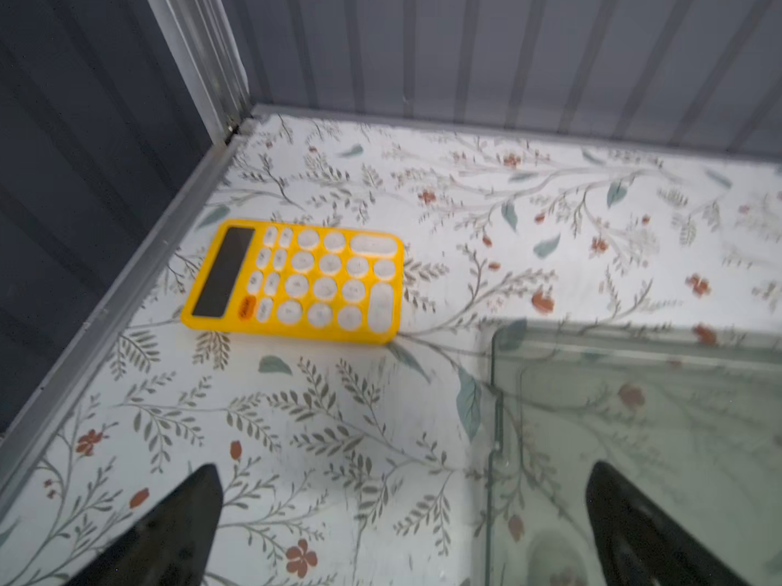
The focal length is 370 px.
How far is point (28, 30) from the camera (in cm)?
24.4
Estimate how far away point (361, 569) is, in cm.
17.8
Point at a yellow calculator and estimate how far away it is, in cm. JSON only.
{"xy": [284, 280], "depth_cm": 25.5}
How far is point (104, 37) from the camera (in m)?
0.295
